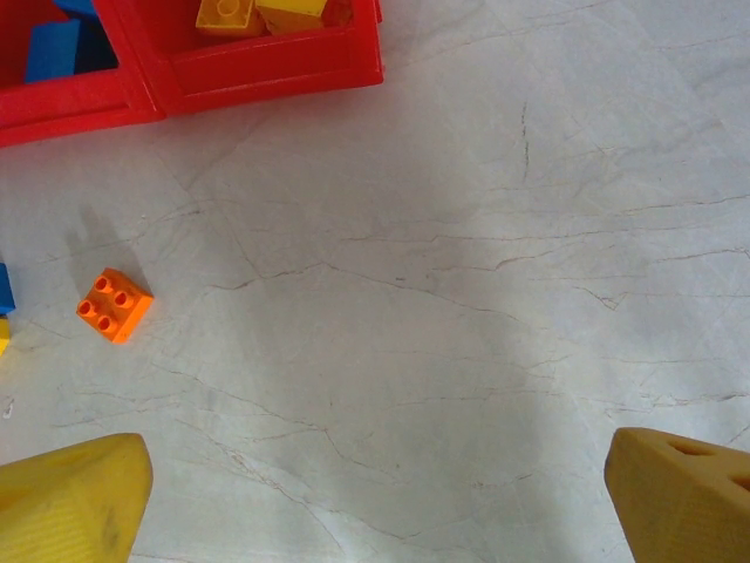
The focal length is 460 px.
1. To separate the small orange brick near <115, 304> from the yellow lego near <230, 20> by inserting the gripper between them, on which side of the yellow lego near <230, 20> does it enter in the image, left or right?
left
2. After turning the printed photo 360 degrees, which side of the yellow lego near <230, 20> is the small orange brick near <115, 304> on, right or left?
left
